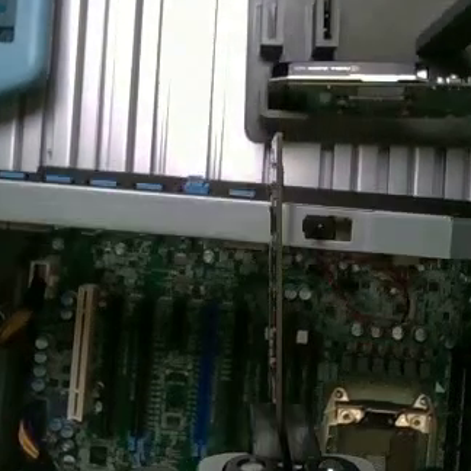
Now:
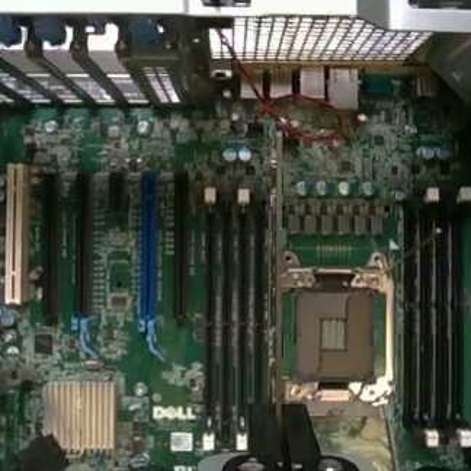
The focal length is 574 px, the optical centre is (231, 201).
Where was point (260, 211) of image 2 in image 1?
[315, 348]
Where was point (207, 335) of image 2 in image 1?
hidden
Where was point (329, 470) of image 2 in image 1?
on the gripper
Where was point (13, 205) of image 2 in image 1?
[81, 327]
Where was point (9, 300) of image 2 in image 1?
[71, 416]
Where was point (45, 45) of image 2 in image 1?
hidden
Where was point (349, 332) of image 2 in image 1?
[391, 467]
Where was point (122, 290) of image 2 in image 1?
[177, 410]
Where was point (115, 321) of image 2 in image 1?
[168, 440]
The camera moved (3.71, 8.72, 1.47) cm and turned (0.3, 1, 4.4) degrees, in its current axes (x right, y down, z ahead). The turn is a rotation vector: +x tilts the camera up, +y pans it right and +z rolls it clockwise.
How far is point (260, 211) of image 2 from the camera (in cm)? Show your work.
Same point in image 1: (315, 348)
Lens distortion: small
Corrected for the turn = (315, 348) rotated by (-0.3, -1, -4.4) degrees = (316, 344)
Shift in y = 344 - 211 = 133 px
Pixels from centre = 344 - 201 = 143 px
Depth = (focal length × move down - pixels from centre × move ahead) / shift = (574 × 8.72 - 143 × 1.47) / 133 = (5005.28 - 210.21) / 133 = 4795.07 / 133 = 36.1 cm
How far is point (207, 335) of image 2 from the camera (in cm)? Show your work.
Same point in image 1: hidden, so can't triangulate
Depth by eye ≈ 35.9 cm
